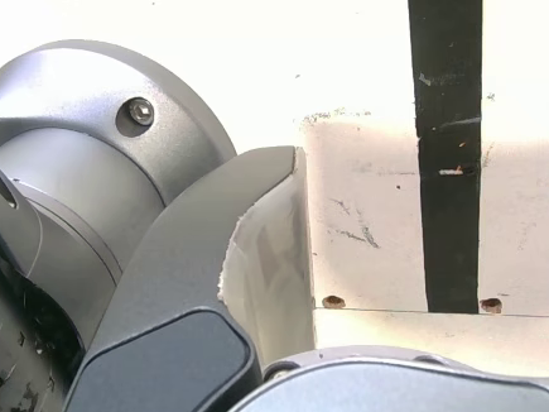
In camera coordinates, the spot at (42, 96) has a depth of 6.4 inches.
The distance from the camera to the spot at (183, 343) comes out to 2.8 inches.
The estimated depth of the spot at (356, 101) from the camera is 6.2 inches.
